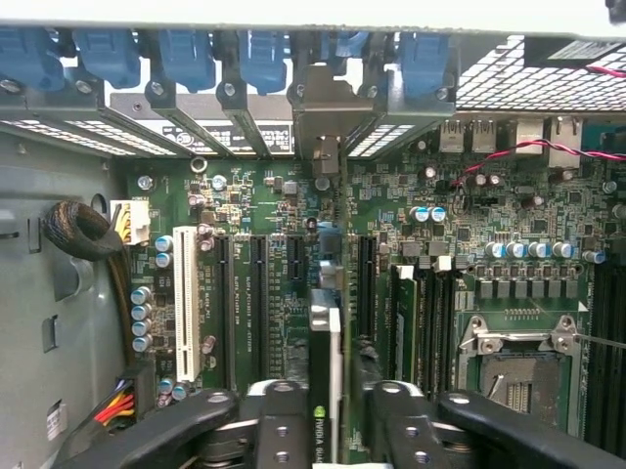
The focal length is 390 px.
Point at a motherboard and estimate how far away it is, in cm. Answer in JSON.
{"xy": [462, 280], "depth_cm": 22.6}
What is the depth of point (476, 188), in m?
0.220
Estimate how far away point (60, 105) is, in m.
0.108
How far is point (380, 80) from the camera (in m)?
0.110
